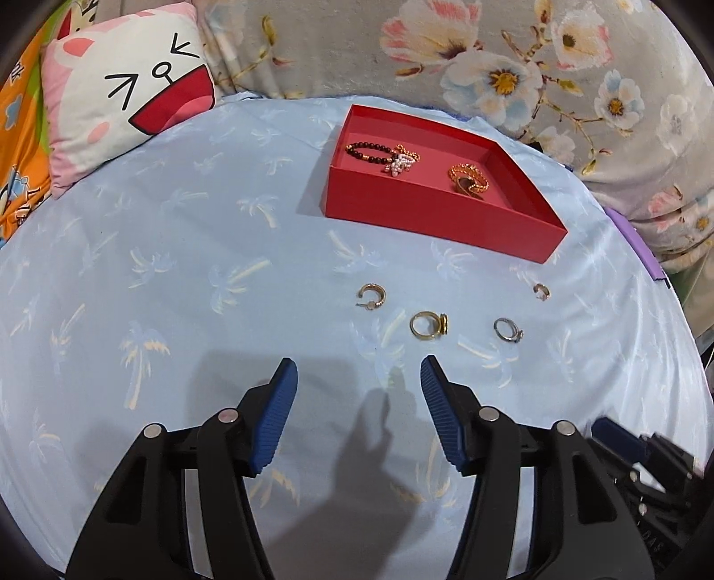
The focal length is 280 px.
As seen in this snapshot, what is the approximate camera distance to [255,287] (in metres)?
0.174

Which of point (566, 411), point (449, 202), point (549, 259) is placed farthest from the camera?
point (549, 259)

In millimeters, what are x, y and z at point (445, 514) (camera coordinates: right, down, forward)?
(46, 117, 102)

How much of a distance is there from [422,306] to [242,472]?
0.508 ft

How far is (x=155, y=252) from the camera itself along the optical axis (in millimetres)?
176

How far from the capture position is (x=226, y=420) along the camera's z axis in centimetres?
7.0

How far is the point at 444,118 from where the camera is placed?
1.440ft

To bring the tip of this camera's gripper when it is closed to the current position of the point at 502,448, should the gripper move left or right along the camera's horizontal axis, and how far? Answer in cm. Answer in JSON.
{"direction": "right", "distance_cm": 4.0}

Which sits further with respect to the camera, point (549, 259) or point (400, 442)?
point (549, 259)

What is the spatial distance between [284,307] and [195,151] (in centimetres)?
29.5

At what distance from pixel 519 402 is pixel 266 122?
0.458m

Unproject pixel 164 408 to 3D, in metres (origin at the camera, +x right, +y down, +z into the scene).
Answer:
(-0.105, 0.065, 0.112)

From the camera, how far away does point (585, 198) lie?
1.420 feet

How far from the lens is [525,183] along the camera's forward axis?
0.959ft

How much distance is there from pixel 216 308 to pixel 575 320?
31.0 centimetres

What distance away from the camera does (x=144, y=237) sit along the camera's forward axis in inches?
7.23

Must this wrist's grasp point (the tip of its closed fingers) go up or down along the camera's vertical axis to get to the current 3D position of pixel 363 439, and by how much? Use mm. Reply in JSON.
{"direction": "down", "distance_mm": 42}

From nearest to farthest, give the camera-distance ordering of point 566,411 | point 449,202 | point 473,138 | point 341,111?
point 566,411, point 449,202, point 473,138, point 341,111

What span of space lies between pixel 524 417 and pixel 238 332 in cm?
19.0

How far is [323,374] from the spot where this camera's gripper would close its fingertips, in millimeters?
27

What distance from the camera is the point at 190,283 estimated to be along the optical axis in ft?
0.544

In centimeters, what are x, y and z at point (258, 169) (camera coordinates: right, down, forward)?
(-11.2, -13.6, 27.5)

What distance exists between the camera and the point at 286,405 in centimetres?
9.9

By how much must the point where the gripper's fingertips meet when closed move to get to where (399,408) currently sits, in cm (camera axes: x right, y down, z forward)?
(2.3, 3.0, 0.9)

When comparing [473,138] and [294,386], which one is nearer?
[294,386]

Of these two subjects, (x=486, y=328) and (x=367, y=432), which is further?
(x=486, y=328)

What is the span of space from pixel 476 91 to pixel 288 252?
1.765 feet
